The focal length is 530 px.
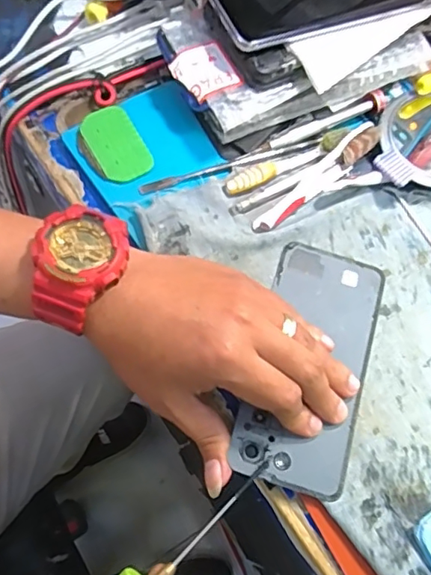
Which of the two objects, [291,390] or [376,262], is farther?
[376,262]

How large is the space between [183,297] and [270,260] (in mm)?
92

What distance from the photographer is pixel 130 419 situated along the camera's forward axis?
1.022 meters

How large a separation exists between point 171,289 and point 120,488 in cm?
87.7

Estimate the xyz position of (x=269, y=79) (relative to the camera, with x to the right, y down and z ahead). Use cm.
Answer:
(3.5, -13.4, 36.4)

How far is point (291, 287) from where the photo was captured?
0.352 metres

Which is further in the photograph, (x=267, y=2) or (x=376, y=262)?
(x=267, y=2)

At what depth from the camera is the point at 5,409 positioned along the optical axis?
505mm

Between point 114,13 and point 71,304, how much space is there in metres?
0.247

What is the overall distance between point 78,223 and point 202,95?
0.438 feet

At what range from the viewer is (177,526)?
3.235 ft

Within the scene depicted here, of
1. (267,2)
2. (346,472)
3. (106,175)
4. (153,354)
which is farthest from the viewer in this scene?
(267,2)

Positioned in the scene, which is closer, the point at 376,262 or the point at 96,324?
the point at 96,324

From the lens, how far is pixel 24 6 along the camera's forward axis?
0.422 meters

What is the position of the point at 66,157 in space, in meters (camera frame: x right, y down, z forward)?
(-0.103, -0.089, 0.376)

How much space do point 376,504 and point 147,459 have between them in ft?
2.749

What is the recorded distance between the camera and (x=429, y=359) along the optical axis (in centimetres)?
34.3

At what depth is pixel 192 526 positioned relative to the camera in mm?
975

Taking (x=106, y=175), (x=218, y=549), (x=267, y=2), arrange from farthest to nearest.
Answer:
(x=218, y=549) > (x=267, y=2) > (x=106, y=175)

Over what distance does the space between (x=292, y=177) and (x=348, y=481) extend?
20.5cm

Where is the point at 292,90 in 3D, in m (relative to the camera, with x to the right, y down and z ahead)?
(0.051, -0.131, 0.377)

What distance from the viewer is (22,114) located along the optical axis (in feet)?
1.282

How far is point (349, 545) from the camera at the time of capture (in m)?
0.293
